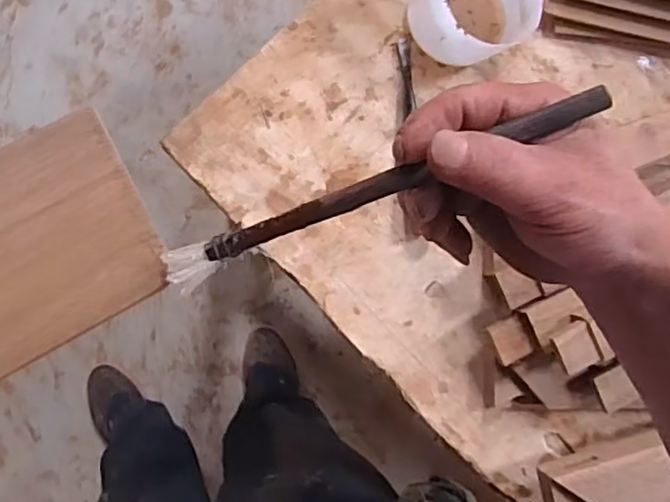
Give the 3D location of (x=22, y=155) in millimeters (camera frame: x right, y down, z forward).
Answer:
(-152, -47, 286)

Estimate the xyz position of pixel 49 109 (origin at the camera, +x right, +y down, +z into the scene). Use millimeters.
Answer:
(-558, -276, 1143)

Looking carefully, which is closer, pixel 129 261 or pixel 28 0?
pixel 129 261

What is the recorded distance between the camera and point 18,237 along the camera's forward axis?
0.283 meters

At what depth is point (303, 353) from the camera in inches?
49.86

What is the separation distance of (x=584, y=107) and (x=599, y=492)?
0.413 metres

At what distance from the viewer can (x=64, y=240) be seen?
0.286 meters

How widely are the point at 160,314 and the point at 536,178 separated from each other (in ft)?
3.504

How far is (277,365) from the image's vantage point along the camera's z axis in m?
1.223

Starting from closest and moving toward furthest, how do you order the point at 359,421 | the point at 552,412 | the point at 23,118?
the point at 552,412, the point at 23,118, the point at 359,421

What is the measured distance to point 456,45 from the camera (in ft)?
1.618

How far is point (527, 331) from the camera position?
0.525 metres

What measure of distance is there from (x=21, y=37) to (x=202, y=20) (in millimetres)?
359

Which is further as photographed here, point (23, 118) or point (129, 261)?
point (23, 118)

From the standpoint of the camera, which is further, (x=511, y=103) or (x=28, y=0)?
(x=28, y=0)

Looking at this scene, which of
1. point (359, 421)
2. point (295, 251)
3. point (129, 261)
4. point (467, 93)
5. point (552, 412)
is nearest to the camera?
point (467, 93)

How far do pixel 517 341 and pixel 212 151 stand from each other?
0.968 ft

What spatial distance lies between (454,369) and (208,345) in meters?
0.766

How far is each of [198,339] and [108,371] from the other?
0.173m

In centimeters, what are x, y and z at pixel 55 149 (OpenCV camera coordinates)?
(-13.7, -5.0, 29.0)

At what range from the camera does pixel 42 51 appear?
1.143 metres

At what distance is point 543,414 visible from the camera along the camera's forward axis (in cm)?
58.2

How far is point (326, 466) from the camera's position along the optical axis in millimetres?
680
